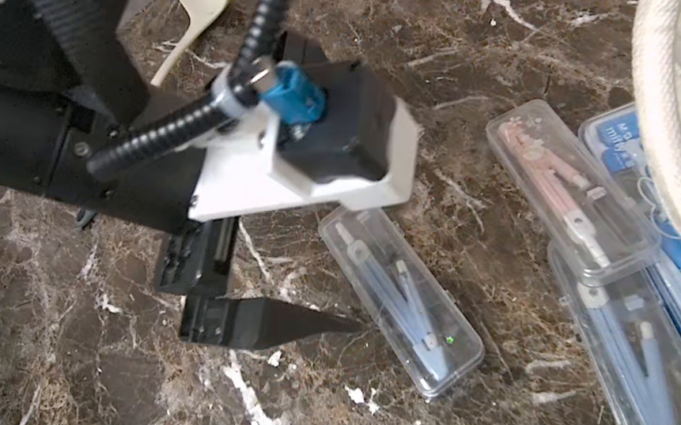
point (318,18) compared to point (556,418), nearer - point (556,418)
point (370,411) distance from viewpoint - 314 millimeters
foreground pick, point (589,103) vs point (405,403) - point (405,403)
